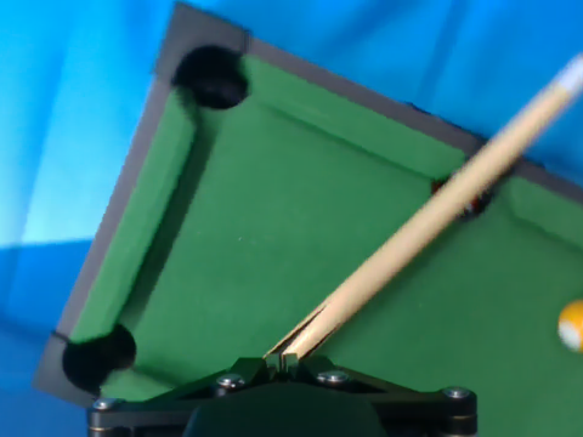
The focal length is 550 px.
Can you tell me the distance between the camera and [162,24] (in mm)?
332

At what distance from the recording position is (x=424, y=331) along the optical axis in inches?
12.92

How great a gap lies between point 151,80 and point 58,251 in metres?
0.130

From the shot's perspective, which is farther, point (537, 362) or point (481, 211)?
point (537, 362)

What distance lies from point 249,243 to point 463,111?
159 millimetres

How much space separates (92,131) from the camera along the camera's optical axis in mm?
349

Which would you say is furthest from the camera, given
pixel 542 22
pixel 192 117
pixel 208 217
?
pixel 542 22

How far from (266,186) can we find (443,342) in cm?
14.2

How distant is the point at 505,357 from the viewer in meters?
0.333

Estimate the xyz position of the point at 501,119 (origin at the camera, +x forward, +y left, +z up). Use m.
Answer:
(0.348, -0.133, 0.063)

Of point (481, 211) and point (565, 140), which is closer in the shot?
point (481, 211)

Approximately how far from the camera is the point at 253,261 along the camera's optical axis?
1.037 feet

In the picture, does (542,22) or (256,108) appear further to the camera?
(542,22)

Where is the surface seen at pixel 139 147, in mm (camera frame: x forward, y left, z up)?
(282, 78, 36)

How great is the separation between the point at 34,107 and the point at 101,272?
0.407ft

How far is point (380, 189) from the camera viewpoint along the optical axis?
1.005ft

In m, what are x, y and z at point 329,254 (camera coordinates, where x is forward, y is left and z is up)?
(0.316, -0.022, -0.021)

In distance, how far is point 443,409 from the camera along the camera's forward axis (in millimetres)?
122

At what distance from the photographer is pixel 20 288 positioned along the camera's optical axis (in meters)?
0.374

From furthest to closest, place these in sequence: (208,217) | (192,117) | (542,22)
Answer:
(542,22), (208,217), (192,117)

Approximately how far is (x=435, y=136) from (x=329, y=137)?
0.183 ft

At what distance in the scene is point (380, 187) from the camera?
0.306m

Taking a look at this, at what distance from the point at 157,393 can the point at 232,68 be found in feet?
0.619
